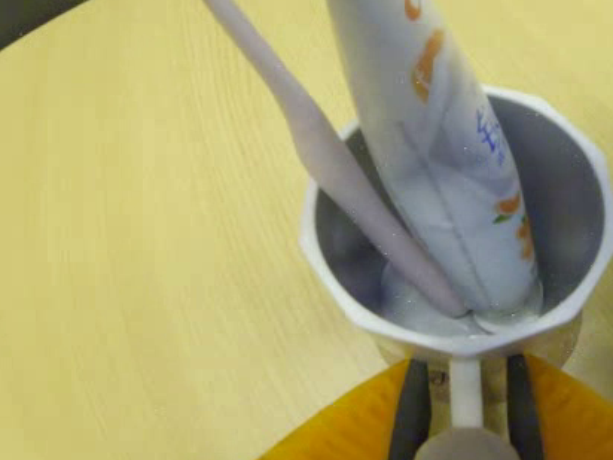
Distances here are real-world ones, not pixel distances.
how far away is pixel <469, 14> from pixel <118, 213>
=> 11.4 inches
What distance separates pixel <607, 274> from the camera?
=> 7.9 inches
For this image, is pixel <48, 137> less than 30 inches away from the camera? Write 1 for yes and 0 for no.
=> 1
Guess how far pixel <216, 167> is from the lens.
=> 11.4 inches
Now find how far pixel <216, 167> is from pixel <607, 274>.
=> 9.2 inches
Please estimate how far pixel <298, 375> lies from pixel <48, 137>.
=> 11.5 inches
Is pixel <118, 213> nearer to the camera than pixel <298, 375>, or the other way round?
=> Pixel <298, 375>
